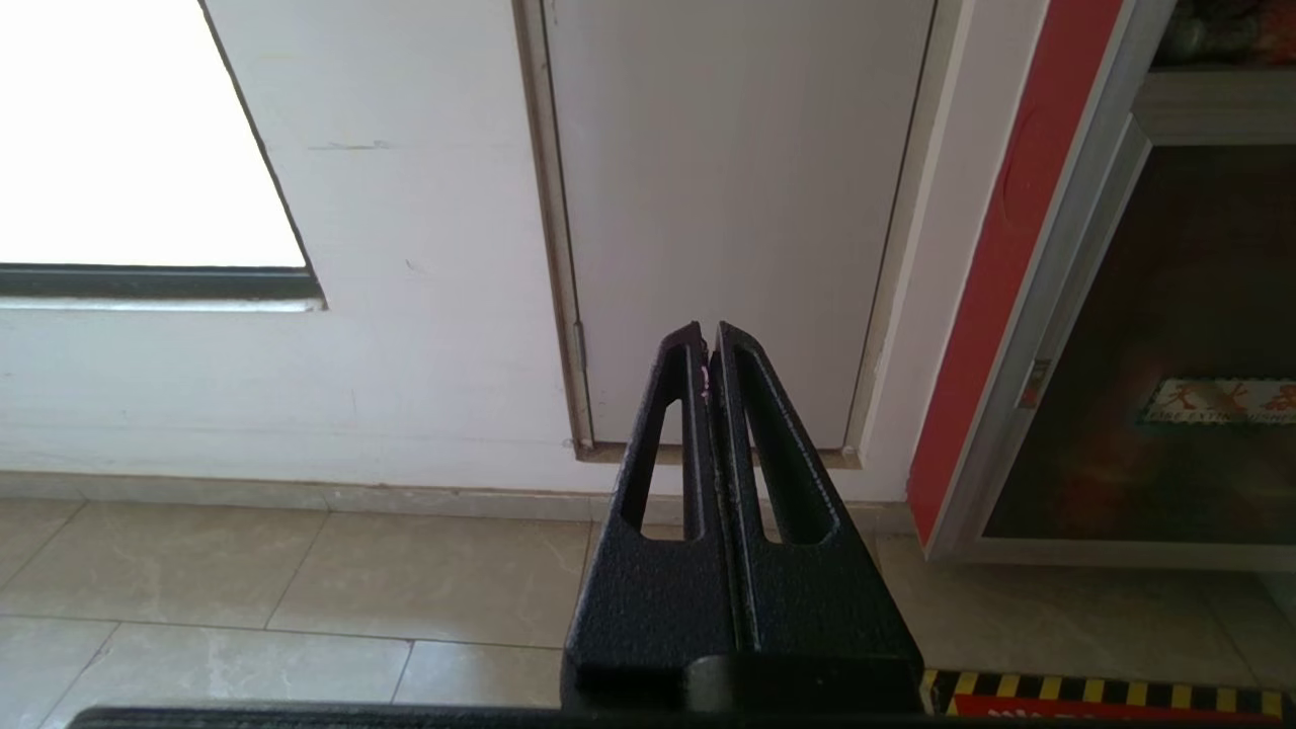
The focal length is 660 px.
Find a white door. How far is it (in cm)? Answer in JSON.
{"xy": [729, 204], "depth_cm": 102.0}
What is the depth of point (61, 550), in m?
1.47
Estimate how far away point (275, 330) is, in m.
1.22
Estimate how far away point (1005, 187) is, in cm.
89.0
